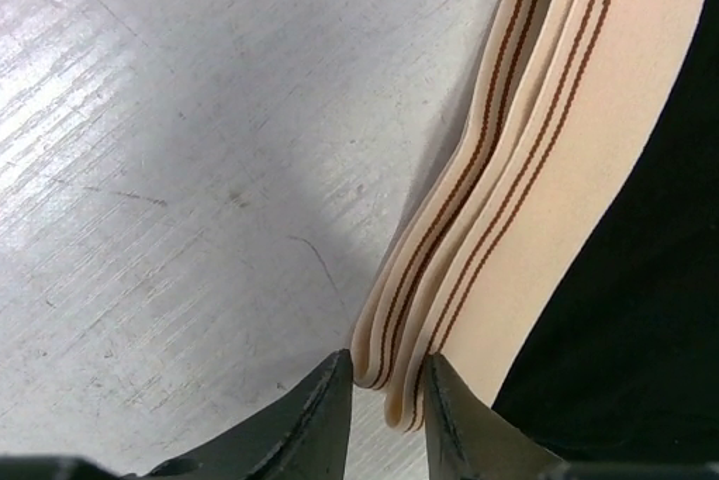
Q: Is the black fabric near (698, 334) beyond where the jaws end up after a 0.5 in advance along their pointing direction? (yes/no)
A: Yes.
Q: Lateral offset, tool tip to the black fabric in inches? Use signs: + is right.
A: 4.1
